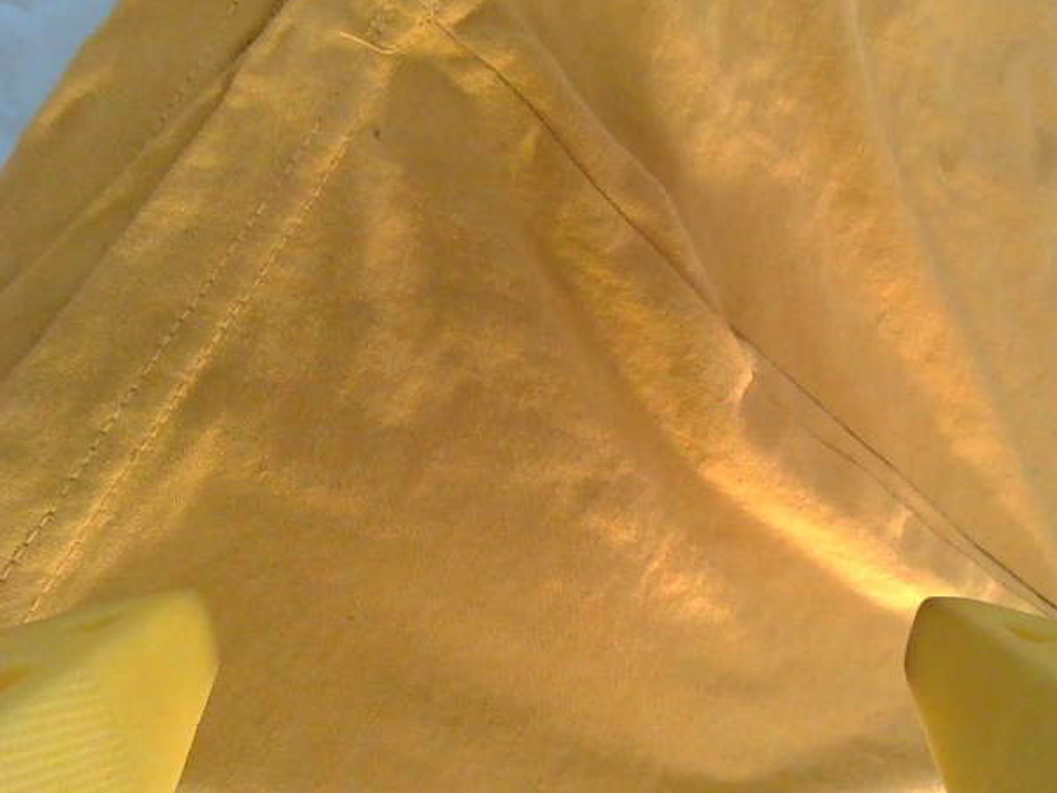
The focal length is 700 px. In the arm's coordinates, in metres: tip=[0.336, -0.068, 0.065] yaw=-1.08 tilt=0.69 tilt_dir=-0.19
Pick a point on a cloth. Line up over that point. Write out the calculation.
Cloth: pixel (563, 333)
Spot straight below the gripper: (443, 561)
Offset right in the picture: about 0.026 m
Offset up in the picture: about 0.046 m
Picture right, in the arm's axes = (cos(yaw), sin(yaw)) = (cos(-1.08), sin(-1.08)) = (0.471, -0.882)
Picture up, in the arm's axes = (-sin(yaw), cos(yaw)) = (0.882, 0.471)
Move = offset right * picture right + offset up * picture up = 0.026 * (0.471, -0.882) + 0.046 * (0.882, 0.471) = (0.053, -0.001) m
Goal = tip + move = (0.336, -0.068) + (0.053, -0.001) = (0.389, -0.069) m
Distance to move = sqrt(0.053^2 + (-0.001)^2) = 0.053 m
Already lined up (within 0.02 m)? 0.053 >= 0.02, so no
